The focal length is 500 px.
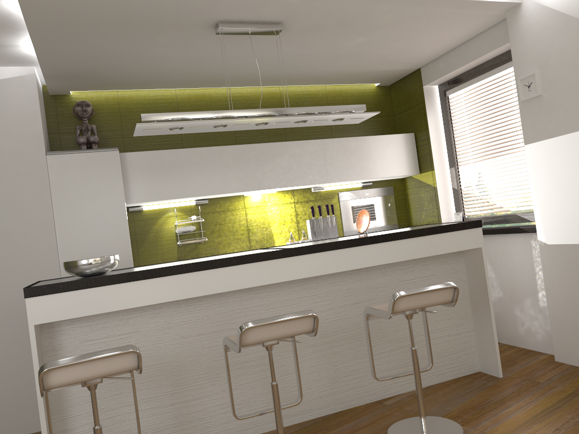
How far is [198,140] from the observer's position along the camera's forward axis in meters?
4.76

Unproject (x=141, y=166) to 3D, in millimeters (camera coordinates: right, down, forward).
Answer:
(-1249, -428, 4237)

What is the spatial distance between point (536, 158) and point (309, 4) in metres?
2.00

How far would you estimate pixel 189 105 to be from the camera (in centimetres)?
475

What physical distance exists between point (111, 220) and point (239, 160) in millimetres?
1234

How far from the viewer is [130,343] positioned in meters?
2.91

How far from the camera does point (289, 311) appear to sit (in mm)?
3266

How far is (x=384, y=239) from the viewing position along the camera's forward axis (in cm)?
331

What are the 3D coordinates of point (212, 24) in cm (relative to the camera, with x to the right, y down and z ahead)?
(-51, -128, 333)

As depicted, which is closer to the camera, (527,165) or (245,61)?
(527,165)

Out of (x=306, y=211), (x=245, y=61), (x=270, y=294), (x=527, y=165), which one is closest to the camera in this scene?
(x=270, y=294)

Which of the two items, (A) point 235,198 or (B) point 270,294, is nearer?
(B) point 270,294

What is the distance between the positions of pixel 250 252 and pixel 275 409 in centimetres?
112

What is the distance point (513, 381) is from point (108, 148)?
348 centimetres

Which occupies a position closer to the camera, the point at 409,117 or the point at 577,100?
the point at 577,100

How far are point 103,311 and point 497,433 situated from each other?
2.24 metres

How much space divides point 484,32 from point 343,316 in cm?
267

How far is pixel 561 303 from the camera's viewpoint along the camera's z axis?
12.0 ft

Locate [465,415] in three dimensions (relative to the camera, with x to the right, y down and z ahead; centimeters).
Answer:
(106, 119, 302)

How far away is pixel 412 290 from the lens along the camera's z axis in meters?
2.62

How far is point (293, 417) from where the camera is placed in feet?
10.6

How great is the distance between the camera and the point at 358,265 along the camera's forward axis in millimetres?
3233

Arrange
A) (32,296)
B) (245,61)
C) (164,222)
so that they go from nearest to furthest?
1. (32,296)
2. (245,61)
3. (164,222)
